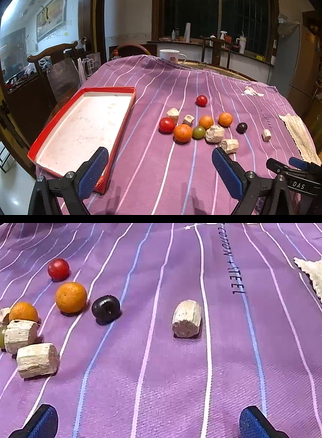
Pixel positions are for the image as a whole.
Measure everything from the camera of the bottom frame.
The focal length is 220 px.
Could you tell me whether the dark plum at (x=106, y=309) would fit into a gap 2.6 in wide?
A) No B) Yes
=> B)
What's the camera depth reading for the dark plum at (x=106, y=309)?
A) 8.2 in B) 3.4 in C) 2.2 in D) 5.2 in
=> A)
